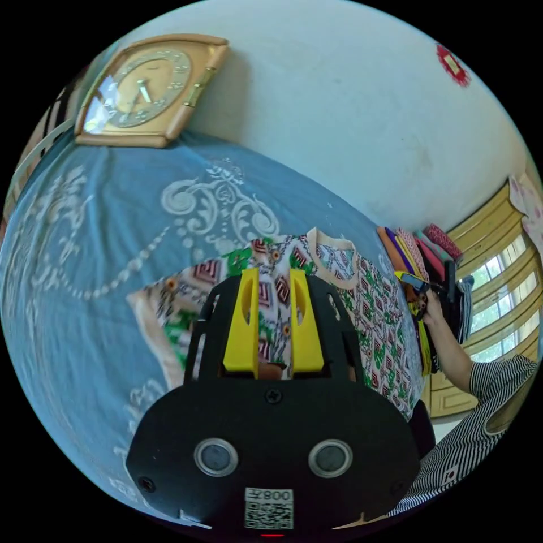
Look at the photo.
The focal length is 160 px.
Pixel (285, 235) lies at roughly 43 centimeters from the camera.
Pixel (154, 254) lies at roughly 24 centimeters from the camera.
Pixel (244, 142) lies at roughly 55 centimeters from the camera.
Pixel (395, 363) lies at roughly 48 centimeters from the camera.
